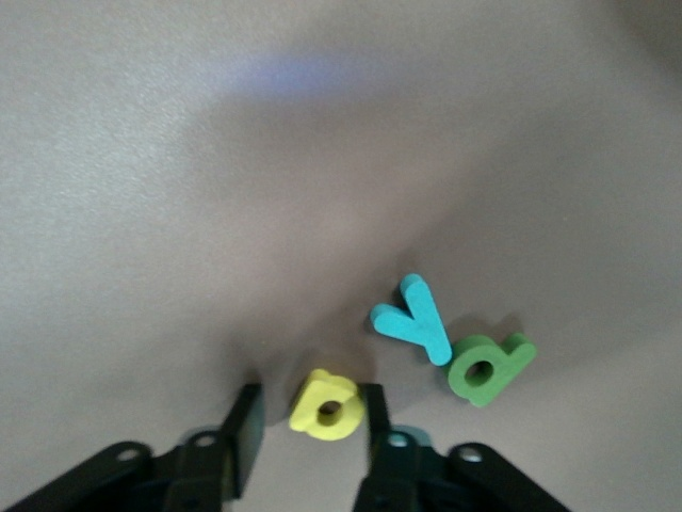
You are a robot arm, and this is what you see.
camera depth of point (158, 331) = 14.5 centimeters.
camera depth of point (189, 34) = 11.7 centimeters.
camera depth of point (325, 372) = 15.5 centimeters.
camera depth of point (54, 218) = 13.0 centimeters.
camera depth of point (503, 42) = 12.5 centimeters.
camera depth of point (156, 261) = 13.7 centimeters.
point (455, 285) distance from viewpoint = 14.9 centimeters.
